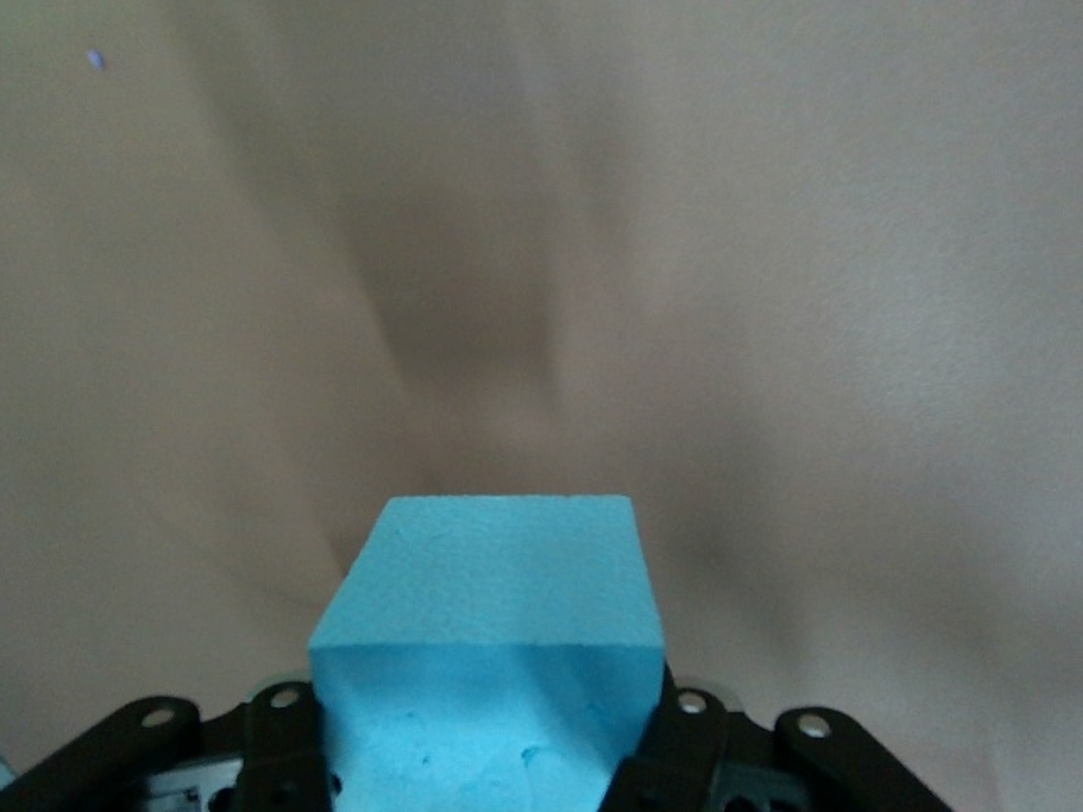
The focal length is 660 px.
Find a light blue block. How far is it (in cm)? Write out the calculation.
Location: (486, 650)
Edge pixels: (310, 653), (664, 653)
Apparent span = 664 - 310 = 354 px
Real span ≈ 5.8 cm
Depth = focal length × real span / apparent span = 660 × 5.8 / 354 = 10.8 cm
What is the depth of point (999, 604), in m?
0.258
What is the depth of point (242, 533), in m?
0.327
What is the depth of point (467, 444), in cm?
27.6
